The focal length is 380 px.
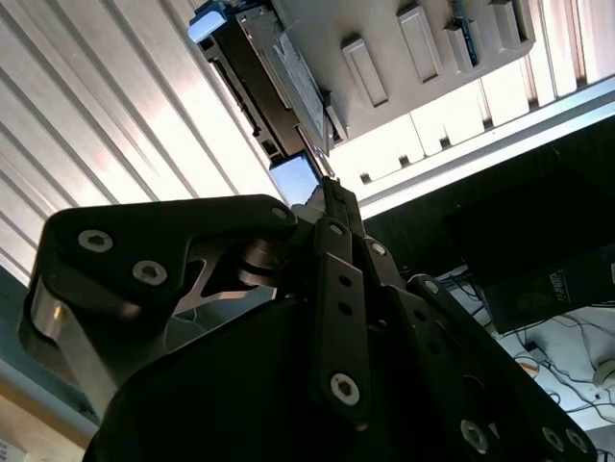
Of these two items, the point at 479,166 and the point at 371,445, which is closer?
the point at 371,445

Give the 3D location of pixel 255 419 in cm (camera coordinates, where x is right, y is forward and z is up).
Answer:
(-0.8, 6.1, -3.1)

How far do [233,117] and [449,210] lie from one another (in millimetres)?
1114

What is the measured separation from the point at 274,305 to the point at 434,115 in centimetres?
30.1

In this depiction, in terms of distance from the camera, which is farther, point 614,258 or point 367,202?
point 614,258

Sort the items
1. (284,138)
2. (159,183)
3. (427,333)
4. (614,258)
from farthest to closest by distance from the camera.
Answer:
(614,258), (159,183), (284,138), (427,333)

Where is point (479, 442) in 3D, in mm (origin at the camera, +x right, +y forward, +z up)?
(30, 64, -36)

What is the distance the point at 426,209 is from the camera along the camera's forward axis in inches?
51.32

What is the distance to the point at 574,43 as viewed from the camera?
302 millimetres

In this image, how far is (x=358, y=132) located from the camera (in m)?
0.338

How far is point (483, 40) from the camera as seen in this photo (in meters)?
0.295

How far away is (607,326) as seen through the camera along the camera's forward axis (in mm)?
1454

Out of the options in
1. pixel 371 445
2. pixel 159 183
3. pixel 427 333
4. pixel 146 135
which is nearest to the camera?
pixel 371 445

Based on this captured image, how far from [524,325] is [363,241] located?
1.240m

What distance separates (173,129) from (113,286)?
12.10 inches

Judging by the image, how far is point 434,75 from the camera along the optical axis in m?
0.304

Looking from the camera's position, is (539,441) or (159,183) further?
(159,183)

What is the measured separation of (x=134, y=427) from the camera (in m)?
0.052

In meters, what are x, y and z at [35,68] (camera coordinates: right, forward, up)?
(-0.230, 0.319, 0.135)

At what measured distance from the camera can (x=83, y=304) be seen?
7.1 cm

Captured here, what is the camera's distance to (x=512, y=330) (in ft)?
3.794

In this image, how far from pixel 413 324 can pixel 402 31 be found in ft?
0.892

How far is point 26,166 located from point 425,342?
1.382 feet
